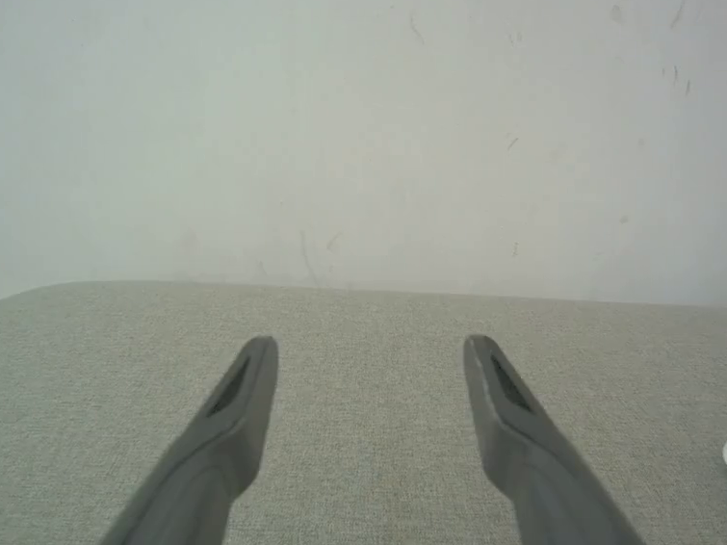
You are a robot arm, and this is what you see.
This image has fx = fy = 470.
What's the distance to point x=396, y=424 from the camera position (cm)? 27.8
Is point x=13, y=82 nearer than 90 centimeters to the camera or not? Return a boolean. true
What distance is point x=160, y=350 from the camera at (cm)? 35.6
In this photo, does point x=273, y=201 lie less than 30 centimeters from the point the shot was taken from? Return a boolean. false
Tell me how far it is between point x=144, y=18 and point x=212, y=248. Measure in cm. 24.8
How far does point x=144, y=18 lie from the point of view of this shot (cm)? 49.4
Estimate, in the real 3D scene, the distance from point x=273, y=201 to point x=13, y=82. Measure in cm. 29.5
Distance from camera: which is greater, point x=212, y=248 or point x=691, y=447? point x=212, y=248
